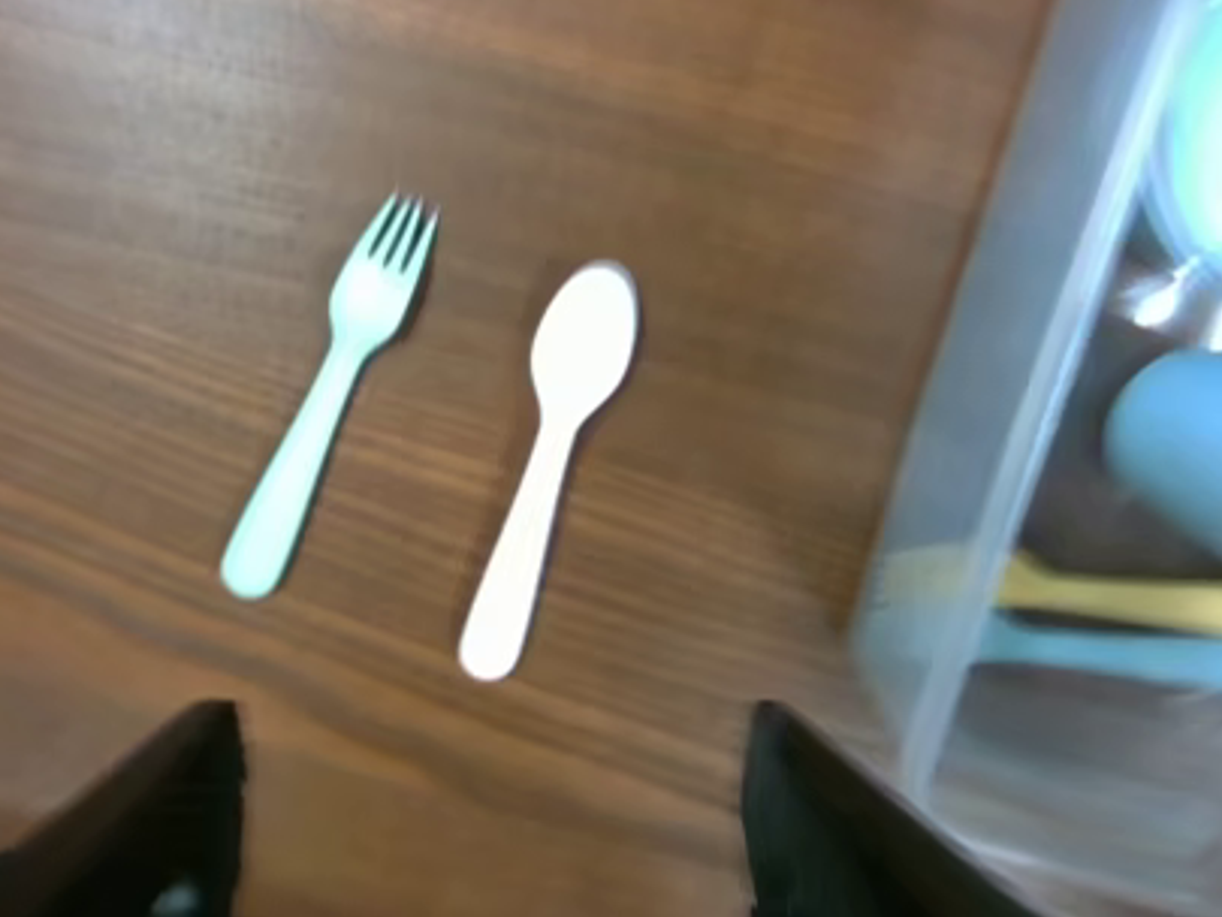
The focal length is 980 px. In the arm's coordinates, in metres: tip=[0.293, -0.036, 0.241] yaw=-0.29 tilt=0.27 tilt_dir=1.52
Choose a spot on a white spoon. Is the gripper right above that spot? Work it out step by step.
White spoon: pixel (589, 327)
Where the gripper would land: (545, 362)
Offset right in the image ≈ 0.015 m
Offset up in the image ≈ 0.013 m
Image right, in the arm's axes = (cos(yaw), sin(yaw)) = (cos(-0.29), sin(-0.29)) = (0.958, -0.286)
Image up, in the arm's axes = (-sin(yaw), cos(yaw)) = (0.286, 0.958)
Move = offset right · image right + offset up · image up = 0.015 · (0.958, -0.286) + 0.013 · (0.286, 0.958) = (0.018, 0.008) m
Target = tip + move = (0.293, -0.036) + (0.018, 0.008) = (0.311, -0.028) m
Length of the move = √(0.018² + 0.008²) = 0.01970 m
Lined up (within 0.02 m)? 0.01970 < 0.02, so yes
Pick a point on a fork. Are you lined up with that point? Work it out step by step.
Fork: pixel (381, 272)
Where the gripper would land: (545, 362)
Offset right in the image ≈ -0.057 m
Offset up in the image ≈ 0.030 m
Image right, in the arm's axes = (cos(yaw), sin(yaw)) = (cos(-0.29), sin(-0.29)) = (0.958, -0.286)
Image up, in the arm's axes = (-sin(yaw), cos(yaw)) = (0.286, 0.958)
Move = offset right · image right + offset up · image up = -0.057 · (0.958, -0.286) + 0.030 · (0.286, 0.958) = (-0.046, 0.045) m
Target = tip + move = (0.293, -0.036) + (-0.046, 0.045) = (0.247, 0.009) m
Length of the move = √((-0.046)² + 0.045²) = 0.064 m
Lined up (within 0.02 m)? 0.064 ≥ 0.02, so no
